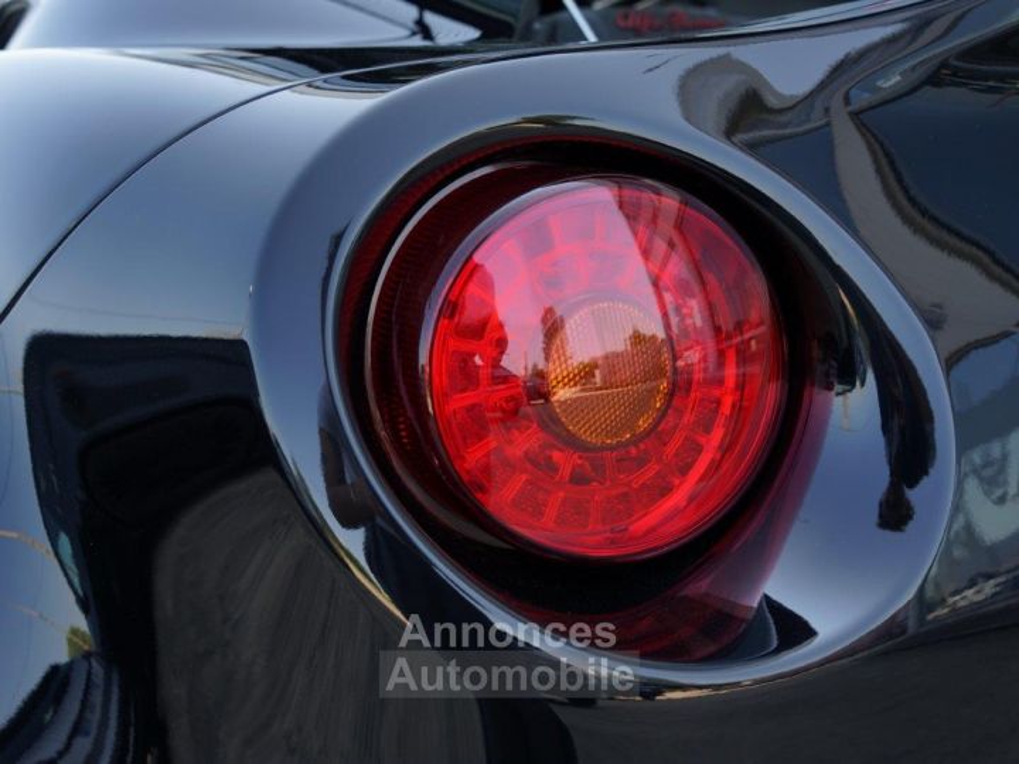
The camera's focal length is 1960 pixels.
<question>dist the light housing at (576, 362) to the tail light surround recess at (433, 471)? Round it. Reply in plain English.</question>
<answer>The distance from the light housing at (576, 362) to the tail light surround recess at (433, 471) is 6 centimetres.</answer>
<question>What depth does the camera see the light housing at (576, 362) at? Round it. Reply in plain English.</question>
<answer>The photo places the light housing at (576, 362) at a depth of 59 centimetres.</answer>
<question>How far back from the lens is the spot at (677, 471)? Round it. Reply in plain English.</question>
<answer>The range from the camera to the spot at (677, 471) is 61 centimetres.</answer>
<question>The spot at (273, 297) to the spot at (254, 231), how far? Round it. Reply in plain English.</question>
<answer>The segment joining the spot at (273, 297) and the spot at (254, 231) has a length of 2 centimetres.</answer>
<question>Please report the distance between the lens and the tail light surround recess at (433, 471). Round it. Reply in plain English.</question>
<answer>The camera sees the tail light surround recess at (433, 471) at a depth of 60 centimetres.</answer>
<question>Depth to the spot at (368, 538), please. Round it. Reply in plain English.</question>
<answer>In this image, the depth of the spot at (368, 538) is roughly 58 centimetres.</answer>
<question>distance from camera to the spot at (254, 231)? Round it. Reply in plain English.</question>
<answer>The spot at (254, 231) is at a depth of 59 centimetres.</answer>
